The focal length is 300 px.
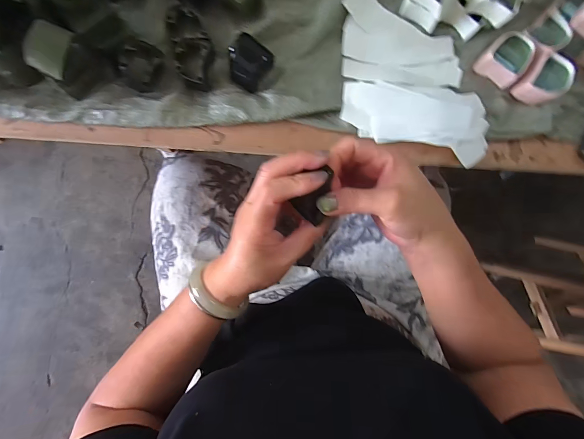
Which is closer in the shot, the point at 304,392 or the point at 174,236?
the point at 304,392

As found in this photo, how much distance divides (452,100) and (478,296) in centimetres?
22.0

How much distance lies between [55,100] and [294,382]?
420mm

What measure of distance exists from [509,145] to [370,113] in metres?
0.180

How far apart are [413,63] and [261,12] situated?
19.0 cm

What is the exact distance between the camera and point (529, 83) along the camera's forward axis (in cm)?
34.9

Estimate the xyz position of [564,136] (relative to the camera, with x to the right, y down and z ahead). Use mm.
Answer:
(336, -102, 368)

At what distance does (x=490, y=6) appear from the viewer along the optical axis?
13.05 inches

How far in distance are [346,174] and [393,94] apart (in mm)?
123

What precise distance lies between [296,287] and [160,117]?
28.4 centimetres

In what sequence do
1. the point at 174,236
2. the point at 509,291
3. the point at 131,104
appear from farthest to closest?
the point at 509,291
the point at 174,236
the point at 131,104

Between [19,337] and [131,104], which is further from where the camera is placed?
[19,337]

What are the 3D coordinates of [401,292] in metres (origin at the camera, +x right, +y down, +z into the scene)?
(0.175, 0.115, 0.474)

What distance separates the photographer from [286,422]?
1.038 feet

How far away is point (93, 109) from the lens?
34.3 cm

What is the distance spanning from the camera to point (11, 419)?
3.300ft

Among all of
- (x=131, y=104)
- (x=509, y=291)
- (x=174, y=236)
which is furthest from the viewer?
(x=509, y=291)

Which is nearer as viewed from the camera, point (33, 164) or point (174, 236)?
point (174, 236)

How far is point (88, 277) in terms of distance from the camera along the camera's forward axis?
101.8 centimetres

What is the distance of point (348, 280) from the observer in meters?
0.493

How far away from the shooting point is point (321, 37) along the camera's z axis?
360 millimetres

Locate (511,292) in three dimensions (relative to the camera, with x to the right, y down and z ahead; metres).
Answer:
(0.720, 0.238, 0.978)

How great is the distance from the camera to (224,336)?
1.343ft
